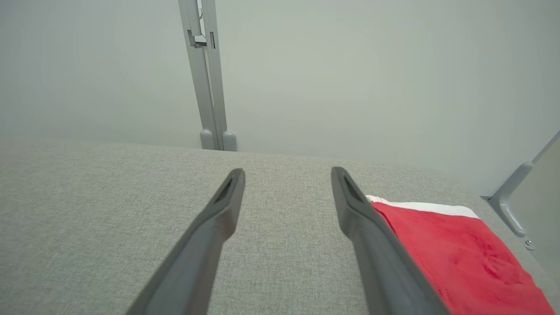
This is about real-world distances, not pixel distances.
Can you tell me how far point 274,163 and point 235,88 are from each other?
315mm

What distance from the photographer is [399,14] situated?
44.9 cm

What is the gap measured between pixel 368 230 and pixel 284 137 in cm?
58.3

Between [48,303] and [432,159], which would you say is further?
[432,159]

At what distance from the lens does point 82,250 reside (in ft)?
0.666

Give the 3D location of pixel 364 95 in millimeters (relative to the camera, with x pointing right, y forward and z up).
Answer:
(220, 558, 161)

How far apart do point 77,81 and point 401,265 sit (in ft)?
2.724

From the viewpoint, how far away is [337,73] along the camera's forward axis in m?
0.530

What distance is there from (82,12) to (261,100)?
467 millimetres

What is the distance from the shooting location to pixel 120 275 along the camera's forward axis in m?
0.188

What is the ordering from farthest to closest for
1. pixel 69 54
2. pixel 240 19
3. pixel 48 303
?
pixel 69 54 > pixel 240 19 > pixel 48 303

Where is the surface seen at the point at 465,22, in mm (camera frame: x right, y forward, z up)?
(403, 446, 294)

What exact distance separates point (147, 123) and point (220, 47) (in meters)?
0.333

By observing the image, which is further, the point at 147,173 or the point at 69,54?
the point at 69,54

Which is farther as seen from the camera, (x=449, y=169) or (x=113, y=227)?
(x=449, y=169)

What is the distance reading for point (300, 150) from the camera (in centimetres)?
67.2

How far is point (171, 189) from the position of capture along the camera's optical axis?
278 millimetres

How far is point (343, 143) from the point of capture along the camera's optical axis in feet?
2.129

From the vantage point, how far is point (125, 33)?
501 millimetres

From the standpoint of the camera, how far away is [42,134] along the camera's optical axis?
27.14 inches

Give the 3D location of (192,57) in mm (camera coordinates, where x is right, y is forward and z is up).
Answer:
(-217, 529, 246)

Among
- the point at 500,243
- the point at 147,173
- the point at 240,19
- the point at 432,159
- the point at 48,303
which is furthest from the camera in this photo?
the point at 432,159

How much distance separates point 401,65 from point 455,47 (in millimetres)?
120
